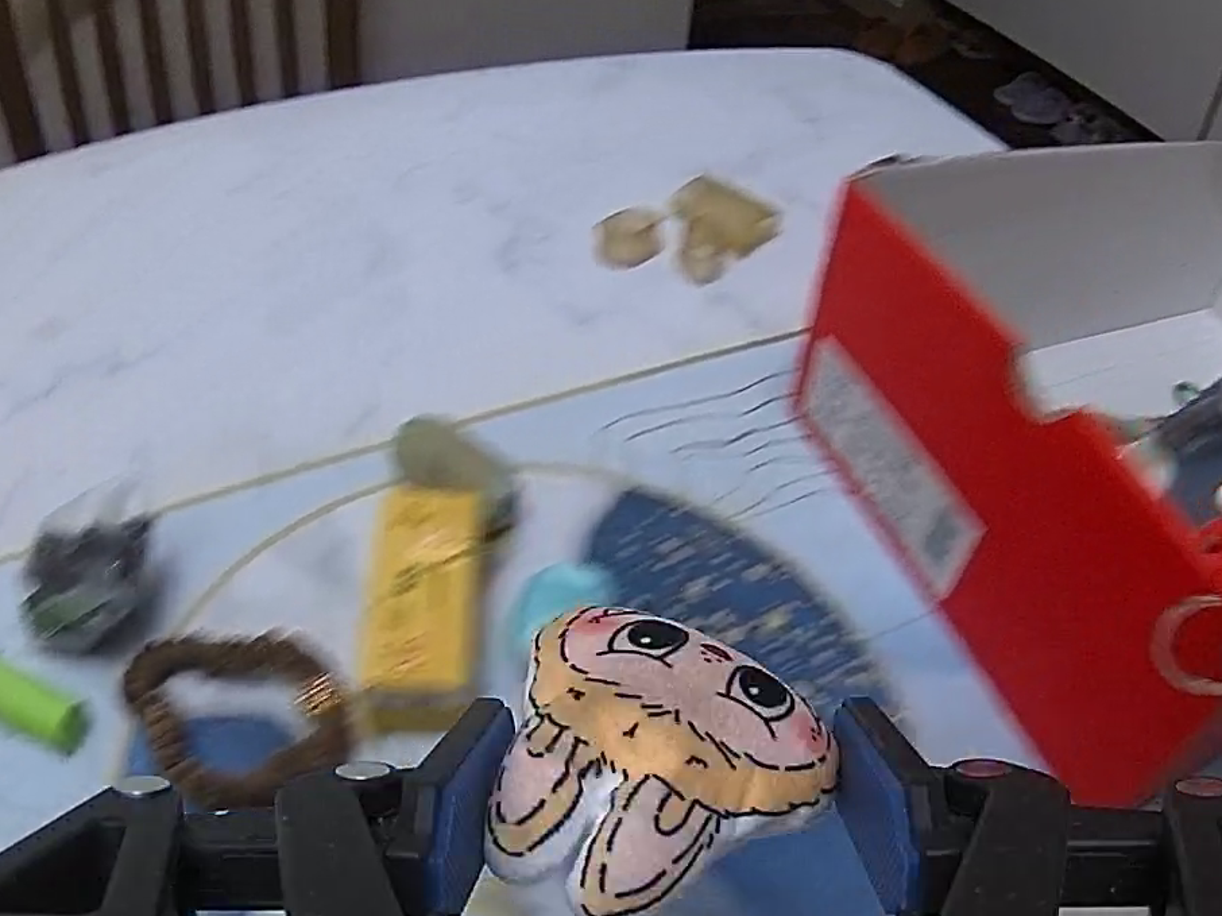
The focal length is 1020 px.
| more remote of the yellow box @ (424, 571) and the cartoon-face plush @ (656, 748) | the yellow box |
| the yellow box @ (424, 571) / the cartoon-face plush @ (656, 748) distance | 18.2 centimeters |
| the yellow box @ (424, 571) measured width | 3.4 centimeters |
